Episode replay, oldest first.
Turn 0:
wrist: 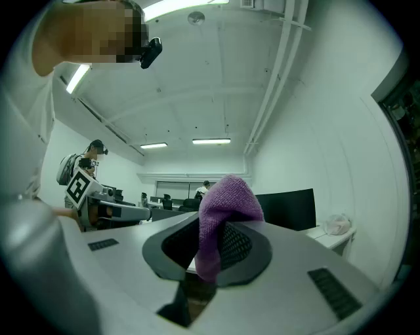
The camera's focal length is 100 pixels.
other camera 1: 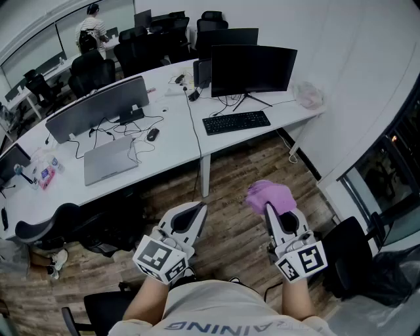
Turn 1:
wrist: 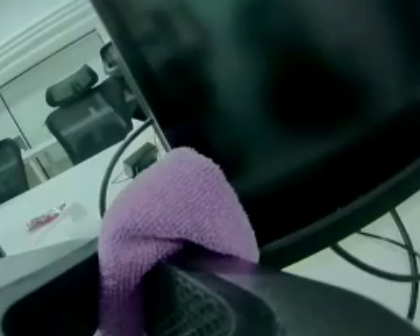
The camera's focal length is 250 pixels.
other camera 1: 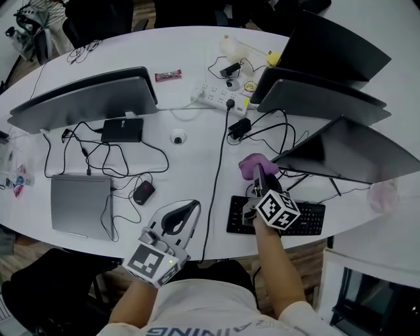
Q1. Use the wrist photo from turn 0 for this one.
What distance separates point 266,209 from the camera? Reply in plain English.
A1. Looks like 75 cm.

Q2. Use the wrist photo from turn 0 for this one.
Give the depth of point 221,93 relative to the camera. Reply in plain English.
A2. About 199 cm from the camera.

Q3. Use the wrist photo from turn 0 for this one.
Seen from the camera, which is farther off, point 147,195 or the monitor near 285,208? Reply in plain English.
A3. The more distant is point 147,195.

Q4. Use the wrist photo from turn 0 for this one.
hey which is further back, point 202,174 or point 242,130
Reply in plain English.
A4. I'd go with point 202,174.

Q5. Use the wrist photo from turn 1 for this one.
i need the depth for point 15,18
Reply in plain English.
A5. That's 212 cm.

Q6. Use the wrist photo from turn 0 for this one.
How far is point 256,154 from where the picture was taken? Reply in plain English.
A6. 368 cm, roughly.

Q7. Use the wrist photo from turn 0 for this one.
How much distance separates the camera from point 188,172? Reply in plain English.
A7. Roughly 442 cm from the viewpoint.

